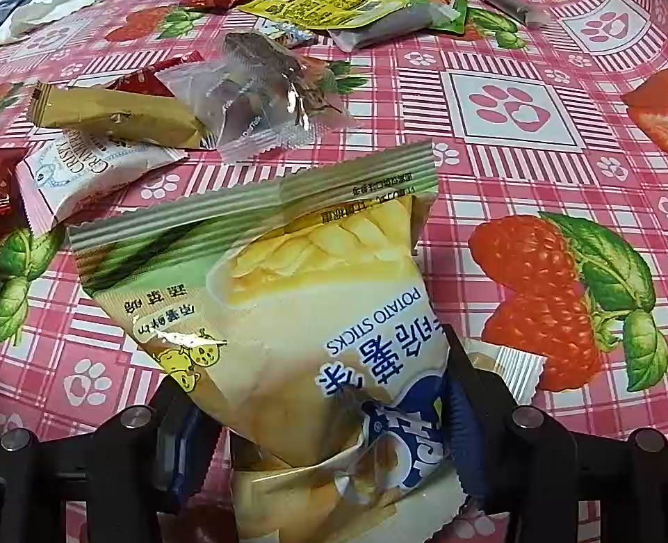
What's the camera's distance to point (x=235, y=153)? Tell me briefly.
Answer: That's 0.185 meters.
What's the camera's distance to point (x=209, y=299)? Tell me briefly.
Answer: That's 0.087 meters.
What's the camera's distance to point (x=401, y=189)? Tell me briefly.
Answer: That's 0.108 meters.
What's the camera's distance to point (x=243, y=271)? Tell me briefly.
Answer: That's 0.092 meters.
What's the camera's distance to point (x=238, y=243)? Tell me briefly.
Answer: That's 0.097 meters.
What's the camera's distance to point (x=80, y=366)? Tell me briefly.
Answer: That's 0.129 meters.
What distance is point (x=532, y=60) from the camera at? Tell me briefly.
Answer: Close to 0.248 meters.
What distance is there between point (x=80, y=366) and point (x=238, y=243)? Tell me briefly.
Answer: About 0.085 meters apart.
